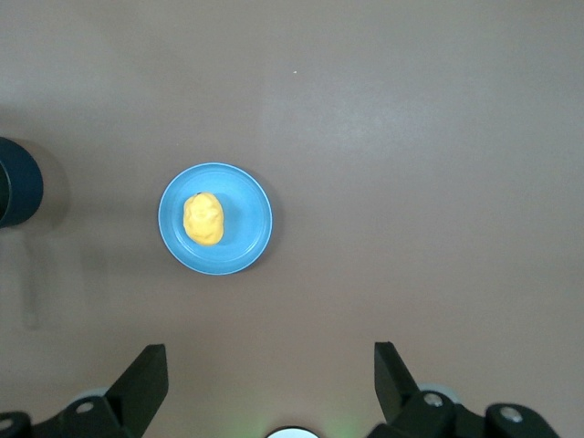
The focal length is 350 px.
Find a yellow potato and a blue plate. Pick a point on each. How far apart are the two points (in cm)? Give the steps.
Yellow potato: at (203, 210), depth ~ 57.6 cm
Blue plate: at (242, 196), depth ~ 61.9 cm
Difference across the image ~ 6.2 cm
Depth difference = 61.9 - 57.6 = 4.3 cm
Straight-line distance = sqrt(difference across the image**2 + depth difference**2) = sqrt(6.2**2 + 4.3**2) = 7.5 cm
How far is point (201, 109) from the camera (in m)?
0.60
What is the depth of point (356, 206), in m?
0.63
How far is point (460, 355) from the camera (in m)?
0.68
